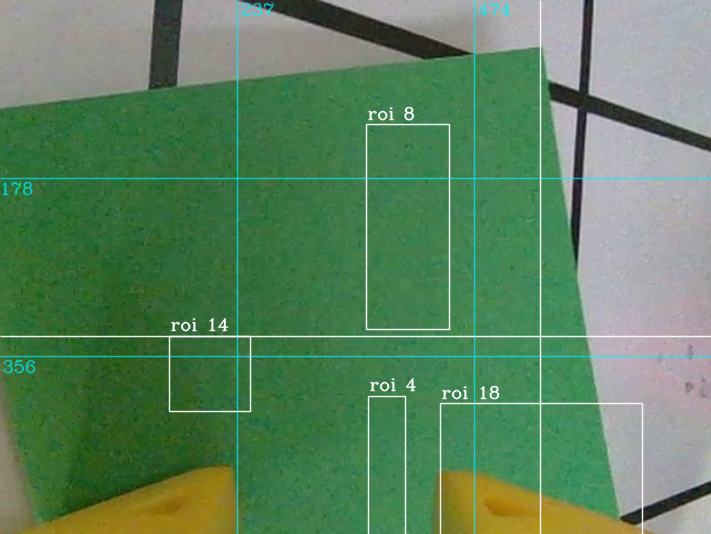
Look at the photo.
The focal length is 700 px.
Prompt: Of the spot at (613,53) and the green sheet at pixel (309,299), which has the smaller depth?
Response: green sheet at pixel (309,299)

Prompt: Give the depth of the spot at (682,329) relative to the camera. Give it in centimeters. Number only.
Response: 19.4

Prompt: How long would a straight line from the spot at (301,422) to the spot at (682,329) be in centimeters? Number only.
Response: 13.5

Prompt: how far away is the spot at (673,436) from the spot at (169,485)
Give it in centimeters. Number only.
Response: 15.7

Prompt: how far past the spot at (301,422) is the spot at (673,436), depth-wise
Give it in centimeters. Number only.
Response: 9.4

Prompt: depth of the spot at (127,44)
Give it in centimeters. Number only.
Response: 8.6

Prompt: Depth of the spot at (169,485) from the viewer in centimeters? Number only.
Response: 8.4

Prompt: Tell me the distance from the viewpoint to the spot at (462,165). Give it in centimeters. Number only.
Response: 11.5

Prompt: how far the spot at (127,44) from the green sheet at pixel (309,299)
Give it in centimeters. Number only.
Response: 4.2

